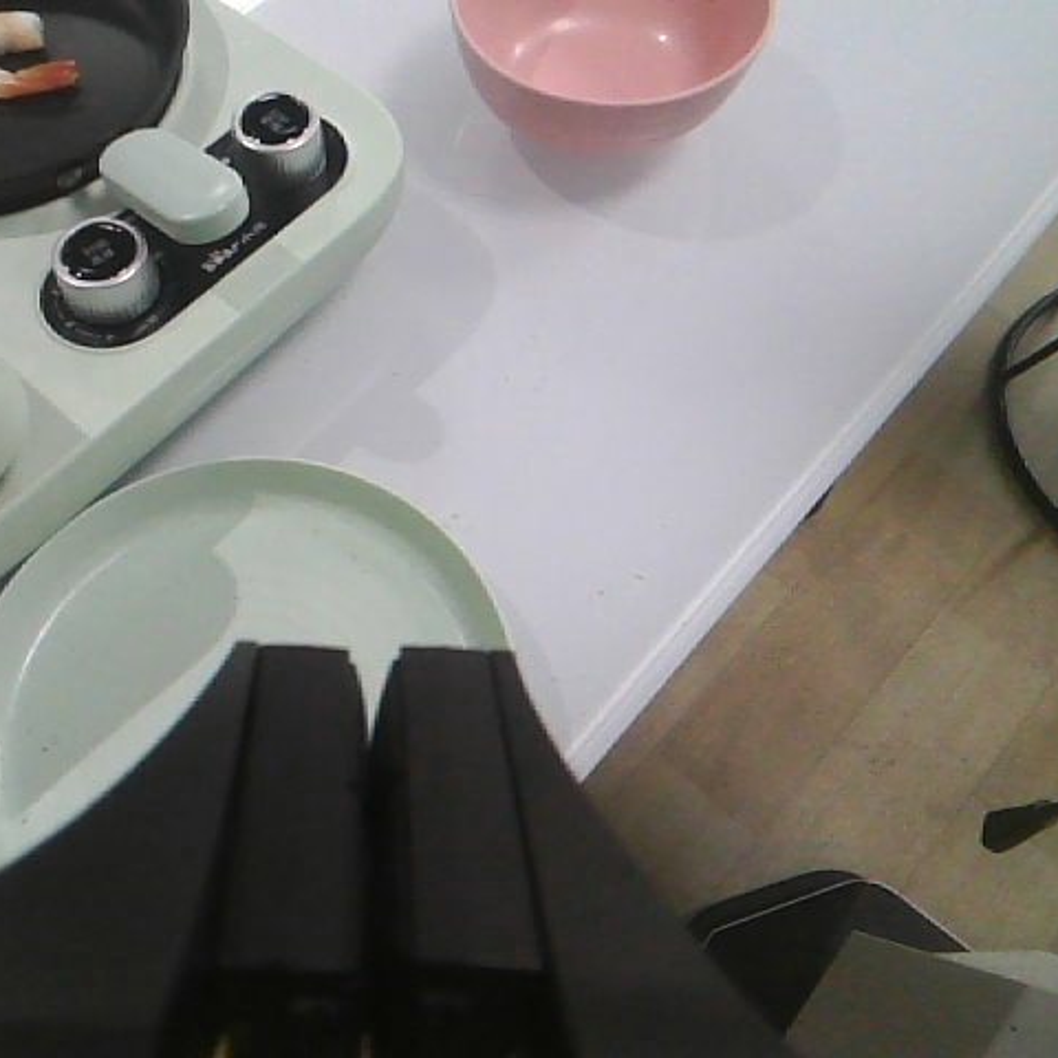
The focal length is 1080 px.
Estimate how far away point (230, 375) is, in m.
0.406
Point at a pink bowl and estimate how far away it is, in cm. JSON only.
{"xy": [583, 76], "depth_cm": 49.7}
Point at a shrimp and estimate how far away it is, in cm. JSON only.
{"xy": [34, 78], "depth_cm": 44.2}
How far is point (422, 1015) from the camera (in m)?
0.071
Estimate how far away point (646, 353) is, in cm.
43.8
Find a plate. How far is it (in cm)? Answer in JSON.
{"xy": [195, 560], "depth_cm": 39.2}
